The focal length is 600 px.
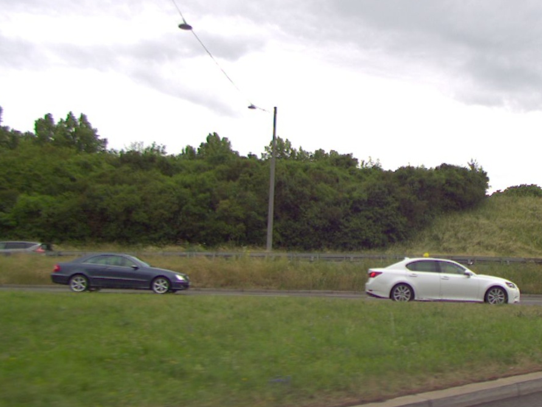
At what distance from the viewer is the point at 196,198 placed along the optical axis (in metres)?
47.5

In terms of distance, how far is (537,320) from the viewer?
11618 millimetres

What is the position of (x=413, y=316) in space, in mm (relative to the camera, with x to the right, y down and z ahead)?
(2556, 1951, 10563)

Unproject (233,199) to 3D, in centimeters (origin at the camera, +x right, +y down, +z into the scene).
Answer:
(-265, -23, 4654)

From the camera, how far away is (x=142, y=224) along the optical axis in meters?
47.6

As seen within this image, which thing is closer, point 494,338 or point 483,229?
point 494,338

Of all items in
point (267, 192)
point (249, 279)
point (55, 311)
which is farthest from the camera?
point (267, 192)

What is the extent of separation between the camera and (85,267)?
22156mm

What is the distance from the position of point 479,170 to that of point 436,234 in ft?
39.7

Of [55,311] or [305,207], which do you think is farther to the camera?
[305,207]

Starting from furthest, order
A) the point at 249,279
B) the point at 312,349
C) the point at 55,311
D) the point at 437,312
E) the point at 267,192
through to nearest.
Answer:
the point at 267,192
the point at 249,279
the point at 437,312
the point at 55,311
the point at 312,349

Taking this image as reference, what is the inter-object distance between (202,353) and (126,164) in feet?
169

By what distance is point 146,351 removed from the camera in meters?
7.94

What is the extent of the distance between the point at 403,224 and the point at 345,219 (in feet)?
16.0

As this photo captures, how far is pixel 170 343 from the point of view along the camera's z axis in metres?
8.13

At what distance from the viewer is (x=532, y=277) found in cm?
2624

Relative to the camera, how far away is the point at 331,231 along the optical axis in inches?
1806

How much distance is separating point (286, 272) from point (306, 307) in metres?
15.6

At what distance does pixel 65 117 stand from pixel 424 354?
229ft

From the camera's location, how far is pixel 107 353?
758cm

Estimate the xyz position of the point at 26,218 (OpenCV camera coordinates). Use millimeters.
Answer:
(-16820, 1169, 46687)

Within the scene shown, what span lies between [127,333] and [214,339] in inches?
45.1

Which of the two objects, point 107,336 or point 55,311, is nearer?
point 107,336
